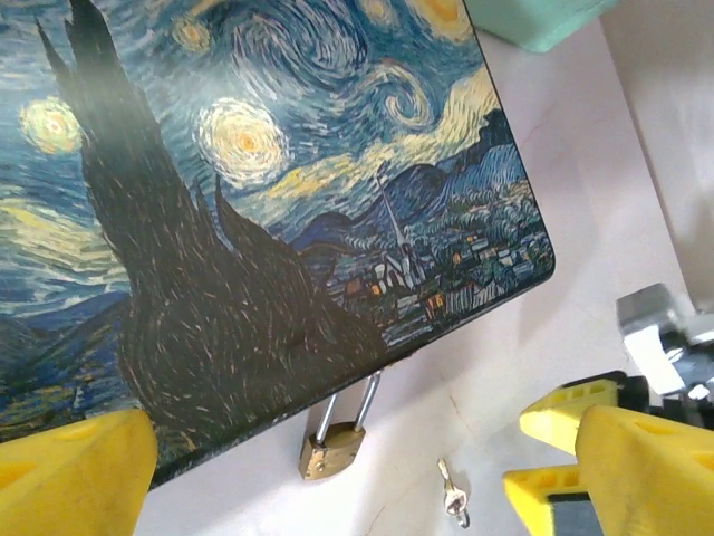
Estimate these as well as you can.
The camera is separated from the padlock at (x=331, y=450) by 0.207 m.
The camera is separated from the key at (x=452, y=498) by 0.271 m.
distance from the key at (x=452, y=498) to pixel (x=104, y=420) is roughly 0.244 m
Of pixel (x=22, y=446) and pixel (x=324, y=207), the more remote from the camera is pixel (x=324, y=207).
Taking depth into account, the padlock at (x=331, y=450) and pixel (x=22, y=446) are 0.151 m apart.
From the look of it, pixel (x=275, y=414) is 0.134 m from the camera.
Weighing pixel (x=328, y=496) against pixel (x=104, y=420) for camera distance, the nearer is pixel (x=104, y=420).
